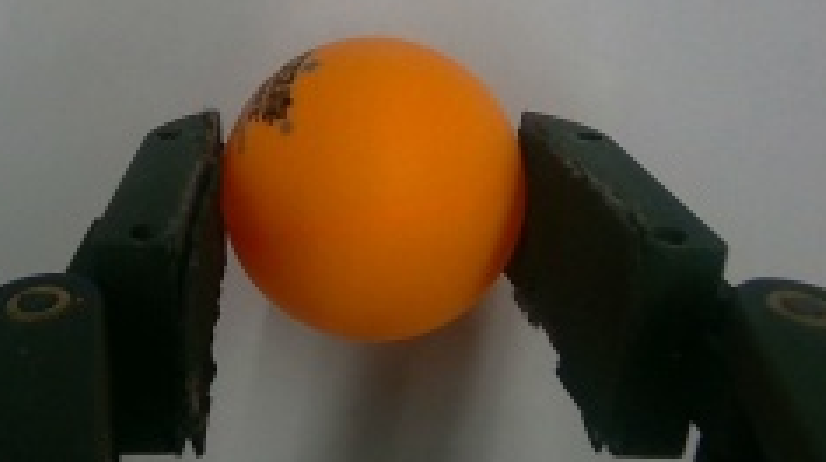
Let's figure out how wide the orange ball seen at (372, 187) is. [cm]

3.4 centimeters

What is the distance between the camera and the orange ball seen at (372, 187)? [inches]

3.0 inches

